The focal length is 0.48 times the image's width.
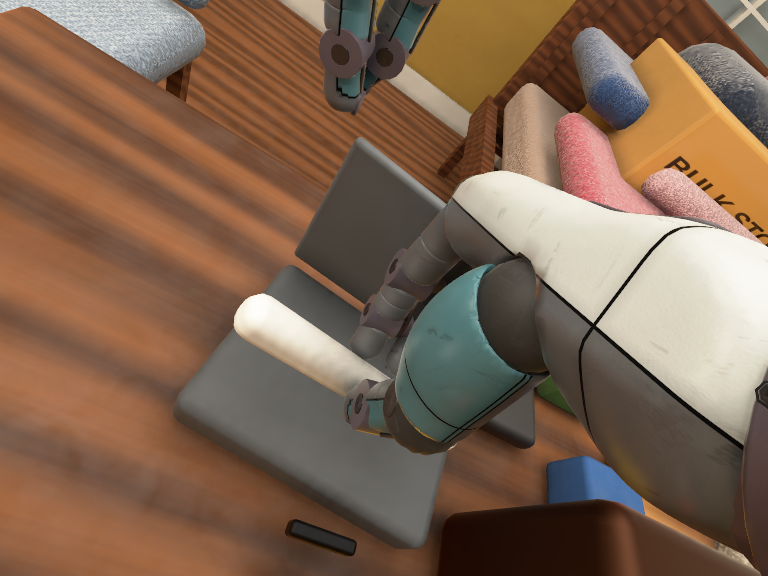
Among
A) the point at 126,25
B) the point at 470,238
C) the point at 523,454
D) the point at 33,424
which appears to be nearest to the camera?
the point at 470,238

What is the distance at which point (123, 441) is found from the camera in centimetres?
26.7

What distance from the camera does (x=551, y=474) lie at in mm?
440

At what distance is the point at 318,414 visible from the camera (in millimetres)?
301

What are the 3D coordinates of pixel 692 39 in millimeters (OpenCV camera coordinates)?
(1195, -963, 1481)

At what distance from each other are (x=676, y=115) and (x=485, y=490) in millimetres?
1090

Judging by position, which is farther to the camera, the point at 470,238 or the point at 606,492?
the point at 606,492

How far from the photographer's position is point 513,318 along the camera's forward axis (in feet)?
0.299

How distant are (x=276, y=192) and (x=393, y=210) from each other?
245mm

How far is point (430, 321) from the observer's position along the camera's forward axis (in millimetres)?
109

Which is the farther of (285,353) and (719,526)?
(285,353)

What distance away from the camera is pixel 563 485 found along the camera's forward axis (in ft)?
1.378

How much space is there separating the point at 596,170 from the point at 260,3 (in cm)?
201.5

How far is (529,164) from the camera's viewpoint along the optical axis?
48.20 inches

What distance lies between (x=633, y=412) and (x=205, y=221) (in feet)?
1.316

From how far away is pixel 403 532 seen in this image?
29.1 centimetres

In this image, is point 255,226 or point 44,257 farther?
point 255,226

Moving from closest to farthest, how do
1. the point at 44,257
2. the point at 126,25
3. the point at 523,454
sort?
the point at 44,257 < the point at 523,454 < the point at 126,25

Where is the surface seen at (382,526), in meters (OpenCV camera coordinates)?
(-0.001, 0.180, 0.288)

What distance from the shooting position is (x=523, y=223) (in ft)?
0.335

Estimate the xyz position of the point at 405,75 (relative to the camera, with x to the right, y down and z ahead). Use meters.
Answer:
(0.129, -1.279, 2.299)

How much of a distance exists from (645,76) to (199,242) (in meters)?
1.420

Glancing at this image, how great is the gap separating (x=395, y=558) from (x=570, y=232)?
13.19 inches
